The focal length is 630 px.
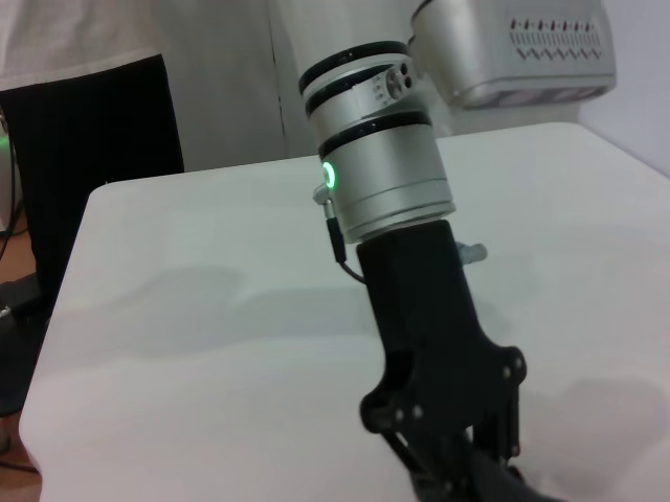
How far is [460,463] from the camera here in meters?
0.268

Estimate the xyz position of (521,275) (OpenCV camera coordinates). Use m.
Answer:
(0.148, 0.019, 0.523)

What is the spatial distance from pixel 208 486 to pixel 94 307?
214 mm

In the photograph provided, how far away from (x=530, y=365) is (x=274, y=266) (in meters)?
0.231

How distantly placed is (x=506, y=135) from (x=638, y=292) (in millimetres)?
334

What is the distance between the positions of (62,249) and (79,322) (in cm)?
96.6

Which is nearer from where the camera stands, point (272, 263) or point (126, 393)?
point (126, 393)

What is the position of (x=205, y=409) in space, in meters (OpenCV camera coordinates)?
(-0.088, 0.101, 0.410)

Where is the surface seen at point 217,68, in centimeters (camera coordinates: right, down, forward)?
(-36.7, -54.3, 187.2)

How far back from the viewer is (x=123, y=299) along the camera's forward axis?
52.0 centimetres

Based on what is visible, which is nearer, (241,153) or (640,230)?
(640,230)

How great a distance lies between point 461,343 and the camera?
0.277 m

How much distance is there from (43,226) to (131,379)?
1.033 m

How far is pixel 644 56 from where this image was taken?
66.4 centimetres

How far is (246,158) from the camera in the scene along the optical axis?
203.4 centimetres

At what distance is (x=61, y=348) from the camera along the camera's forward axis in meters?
0.471

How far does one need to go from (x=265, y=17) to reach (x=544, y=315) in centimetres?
151.7

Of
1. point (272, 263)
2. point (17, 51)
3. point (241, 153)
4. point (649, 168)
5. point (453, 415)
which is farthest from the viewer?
point (241, 153)

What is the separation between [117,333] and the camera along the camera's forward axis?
1.582ft

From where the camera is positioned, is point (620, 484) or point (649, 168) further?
point (649, 168)

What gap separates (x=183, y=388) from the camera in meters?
0.428

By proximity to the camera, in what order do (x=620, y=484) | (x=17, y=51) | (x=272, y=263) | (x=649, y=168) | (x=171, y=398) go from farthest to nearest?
(x=17, y=51), (x=649, y=168), (x=272, y=263), (x=171, y=398), (x=620, y=484)

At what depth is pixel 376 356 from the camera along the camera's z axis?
447mm
